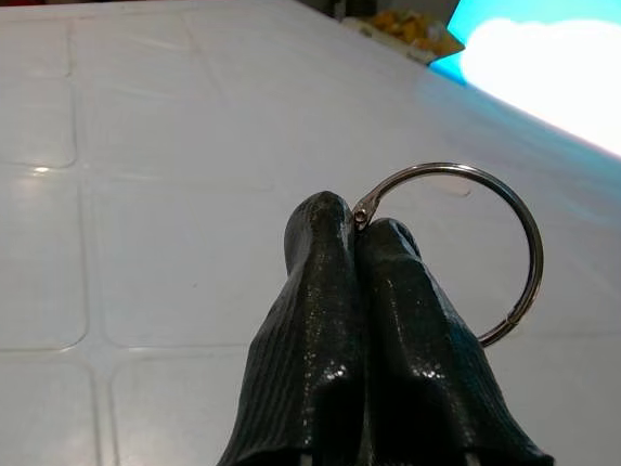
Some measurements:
Prompt: Quick one: depth of pixel (x=8, y=172)?
1: 36.0 cm
2: 21.0 cm
3: 61.4 cm
4: 12.3 cm
Response: 2

Prompt: depth of pixel (x=193, y=24)
1: 48.5 cm
2: 69.0 cm
3: 98.2 cm
Response: 1

Prompt: Along the viewing direction, how far away is pixel (x=229, y=96)?
1: 163.7 cm
2: 36.3 cm
3: 17.1 cm
4: 77.1 cm
Response: 2

Prompt: Depth reading at pixel (x=206, y=223)?
1: 62.3 cm
2: 13.7 cm
3: 37.6 cm
4: 22.7 cm
Response: 4

Prompt: Looking at this photo, would you say pixel (x=158, y=425) is nearer to the camera than pixel (x=246, y=166)?
1: Yes
2: No
Response: 1

Prompt: Does pixel (x=35, y=78) sit beyond the 38 cm mark from the camera?
1: Yes
2: No
Response: 2

Prompt: Distance of pixel (x=206, y=223) relative to pixel (x=35, y=78)?
1: 11.3 cm
2: 7.6 cm
3: 17.0 cm
Response: 3

Prompt: What's the as-the-crow-flies distance from pixel (x=229, y=96) to pixel (x=193, y=24)?
1: 18.2 cm
2: 55.6 cm
3: 31.8 cm
4: 10.4 cm
Response: 1

